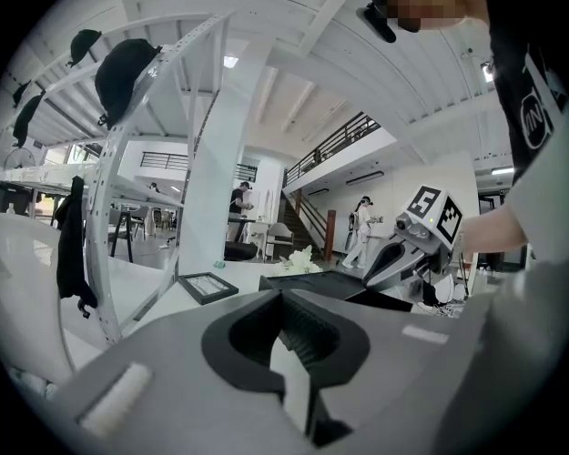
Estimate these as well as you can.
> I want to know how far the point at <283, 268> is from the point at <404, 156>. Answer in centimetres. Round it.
Around 382 cm
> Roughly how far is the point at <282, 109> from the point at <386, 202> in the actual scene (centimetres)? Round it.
Around 469 cm
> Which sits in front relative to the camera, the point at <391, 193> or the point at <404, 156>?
The point at <404, 156>
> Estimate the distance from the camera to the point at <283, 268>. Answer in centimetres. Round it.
Around 48 cm
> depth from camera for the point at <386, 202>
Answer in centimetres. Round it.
Around 302 cm
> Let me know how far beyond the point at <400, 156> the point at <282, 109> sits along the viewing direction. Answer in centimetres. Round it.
Around 166 cm
